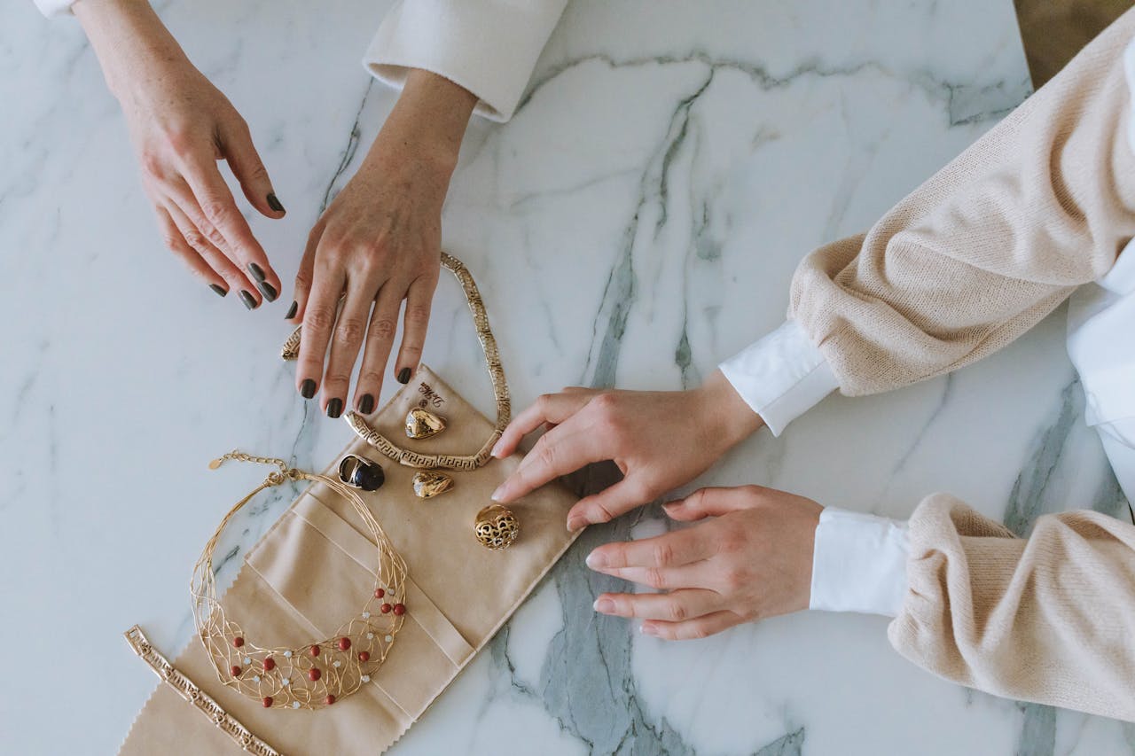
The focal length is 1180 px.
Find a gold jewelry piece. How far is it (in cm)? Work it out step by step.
Location: (313, 658)
Endpoints: (293, 708), (316, 475)
Apparent size = √((316 - 293)² + (708 - 475)²) = 234 px
Physical size ≈ 14.0 cm
Depth = focal length × physical size / apparent size = 1180 × 14.0 / 234 = 70.6 cm
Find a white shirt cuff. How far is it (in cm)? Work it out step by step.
Location: (781, 376)
Endpoints: (729, 380), (831, 371)
Apparent size = √((831 - 729)² + (380 - 371)²) = 102 px
Physical size ≈ 6.3 cm
Depth = focal length × physical size / apparent size = 1180 × 6.3 / 102 = 72.9 cm
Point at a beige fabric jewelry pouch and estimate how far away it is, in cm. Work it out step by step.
Location: (340, 583)
Endpoints: (126, 754), (518, 461)
Apparent size = √((518 - 126)² + (754 - 461)²) = 489 px
Physical size ≈ 29.5 cm
Depth = focal length × physical size / apparent size = 1180 × 29.5 / 489 = 71.2 cm
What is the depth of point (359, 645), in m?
0.70
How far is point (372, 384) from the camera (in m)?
0.74
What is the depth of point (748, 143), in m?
0.81
